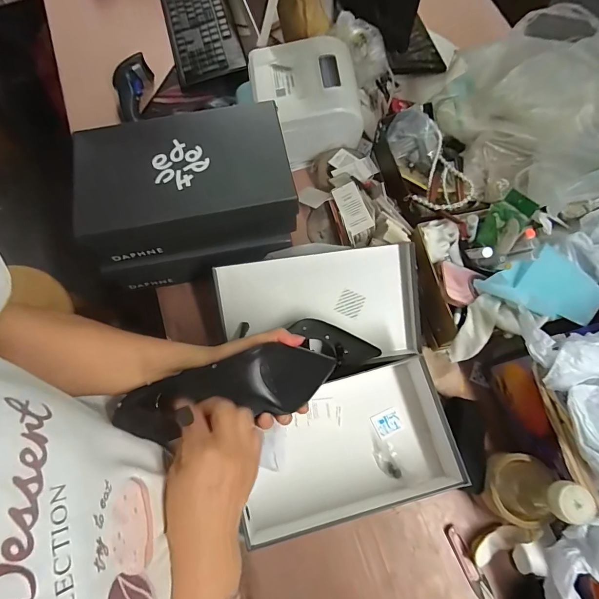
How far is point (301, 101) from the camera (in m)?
0.634
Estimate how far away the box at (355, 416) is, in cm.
56.1
